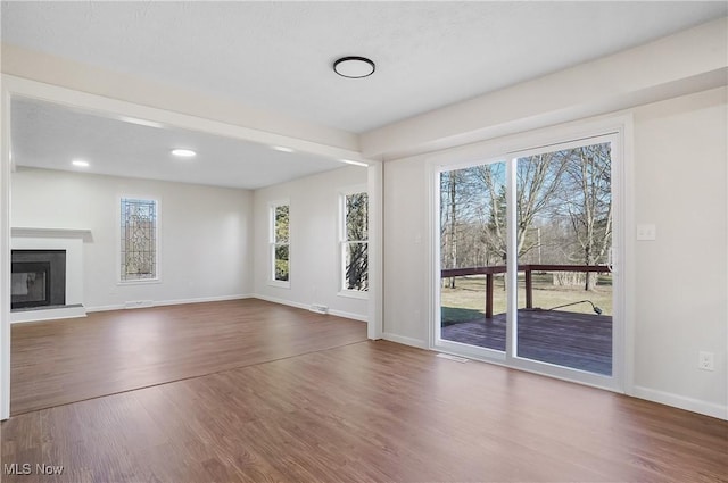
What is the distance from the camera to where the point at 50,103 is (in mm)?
2762

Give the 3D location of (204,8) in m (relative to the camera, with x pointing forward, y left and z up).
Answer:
(2.24, 0.91, 1.33)

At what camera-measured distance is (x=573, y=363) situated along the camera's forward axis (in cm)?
349

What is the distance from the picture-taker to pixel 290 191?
771 centimetres

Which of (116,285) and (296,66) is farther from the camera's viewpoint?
(116,285)

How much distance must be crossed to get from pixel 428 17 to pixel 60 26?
7.43 ft

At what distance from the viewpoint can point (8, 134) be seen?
8.39ft

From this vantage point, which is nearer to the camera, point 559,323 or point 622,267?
point 622,267

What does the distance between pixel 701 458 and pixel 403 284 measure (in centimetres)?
303

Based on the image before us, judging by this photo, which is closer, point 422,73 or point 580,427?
point 580,427

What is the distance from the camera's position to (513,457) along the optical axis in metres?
2.13

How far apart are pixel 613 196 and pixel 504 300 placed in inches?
52.6

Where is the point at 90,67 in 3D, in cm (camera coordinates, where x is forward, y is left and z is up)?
(291, 204, 130)

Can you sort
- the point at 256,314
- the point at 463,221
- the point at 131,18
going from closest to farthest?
the point at 131,18 → the point at 463,221 → the point at 256,314

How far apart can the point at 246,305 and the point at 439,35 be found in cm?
650

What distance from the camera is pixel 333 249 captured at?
665cm

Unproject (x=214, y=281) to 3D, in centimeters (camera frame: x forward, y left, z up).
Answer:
(840, 322, -86)

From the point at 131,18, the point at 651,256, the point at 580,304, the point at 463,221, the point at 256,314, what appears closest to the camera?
the point at 131,18

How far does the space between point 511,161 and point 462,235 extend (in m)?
0.95

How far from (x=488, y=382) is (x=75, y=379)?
11.7 ft

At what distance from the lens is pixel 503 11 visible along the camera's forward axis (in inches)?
89.4

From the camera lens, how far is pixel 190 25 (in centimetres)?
241

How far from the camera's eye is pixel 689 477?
1.95 metres
